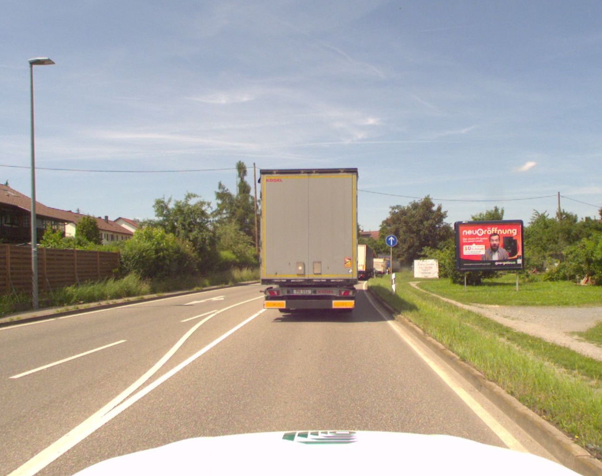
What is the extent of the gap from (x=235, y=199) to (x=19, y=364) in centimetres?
4897

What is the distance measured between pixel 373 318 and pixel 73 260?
490 inches

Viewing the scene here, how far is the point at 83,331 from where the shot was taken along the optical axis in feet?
34.5

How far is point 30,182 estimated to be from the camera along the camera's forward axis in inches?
588

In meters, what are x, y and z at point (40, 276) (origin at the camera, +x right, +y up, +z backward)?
(-9.01, -1.35, -15.81)

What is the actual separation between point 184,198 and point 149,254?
34.1 feet

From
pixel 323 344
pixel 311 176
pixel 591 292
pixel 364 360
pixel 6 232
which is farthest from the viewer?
pixel 6 232

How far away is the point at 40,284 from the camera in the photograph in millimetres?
15764

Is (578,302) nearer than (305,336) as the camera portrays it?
No

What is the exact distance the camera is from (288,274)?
38.4 ft

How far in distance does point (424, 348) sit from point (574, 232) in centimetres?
6047

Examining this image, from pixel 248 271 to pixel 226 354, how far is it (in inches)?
1243

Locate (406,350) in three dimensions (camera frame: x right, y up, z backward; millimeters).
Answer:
(1839, -1934, -7732)

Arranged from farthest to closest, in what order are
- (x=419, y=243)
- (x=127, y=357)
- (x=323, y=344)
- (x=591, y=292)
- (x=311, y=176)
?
1. (x=419, y=243)
2. (x=591, y=292)
3. (x=311, y=176)
4. (x=323, y=344)
5. (x=127, y=357)

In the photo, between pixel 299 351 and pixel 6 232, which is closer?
pixel 299 351

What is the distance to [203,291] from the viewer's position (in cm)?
2501

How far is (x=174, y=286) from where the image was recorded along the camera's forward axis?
82.2 ft

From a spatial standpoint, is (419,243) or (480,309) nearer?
(480,309)

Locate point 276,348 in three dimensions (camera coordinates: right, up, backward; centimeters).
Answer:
(-45, -198, -814)

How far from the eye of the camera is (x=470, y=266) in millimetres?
25528

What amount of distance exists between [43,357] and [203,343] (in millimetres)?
2669

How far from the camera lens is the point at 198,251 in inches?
1194

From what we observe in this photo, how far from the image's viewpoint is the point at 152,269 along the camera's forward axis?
23777 millimetres
